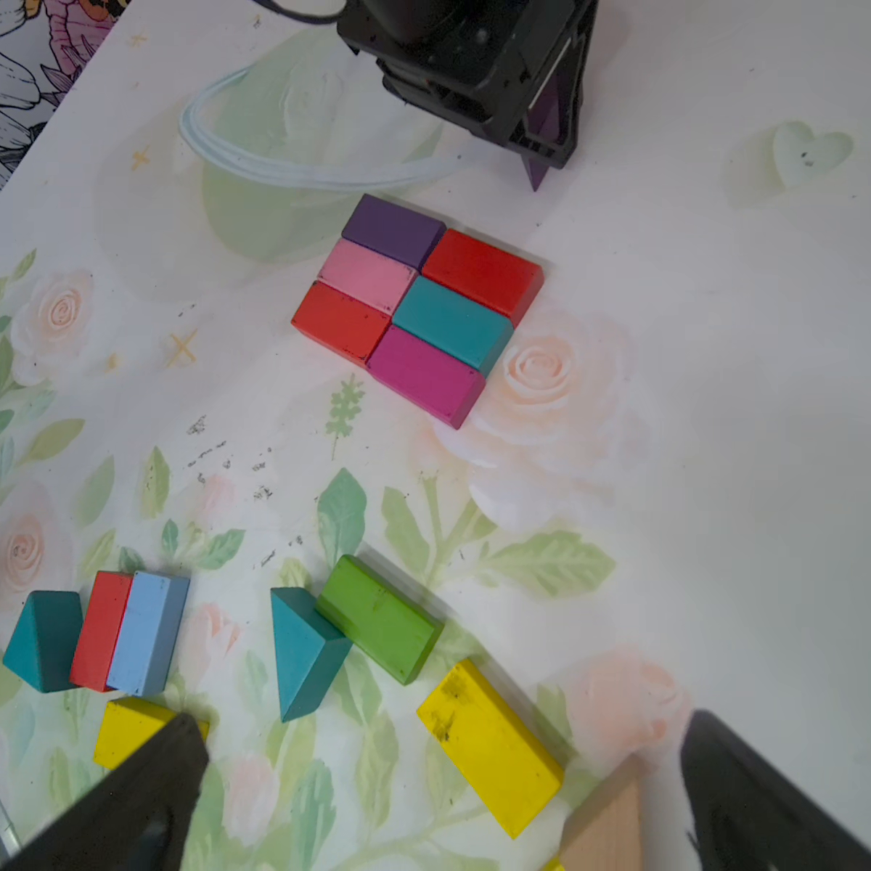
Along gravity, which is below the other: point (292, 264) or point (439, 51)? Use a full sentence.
The one that's lower is point (292, 264).
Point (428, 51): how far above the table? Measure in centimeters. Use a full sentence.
Point (428, 51) is 9.9 centimetres above the table.
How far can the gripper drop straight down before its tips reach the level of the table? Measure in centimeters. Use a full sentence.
The fingertips are 13.8 centimetres off the table.
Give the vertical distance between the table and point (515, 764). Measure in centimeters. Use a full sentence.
Point (515, 764) is 1.5 centimetres above the table.
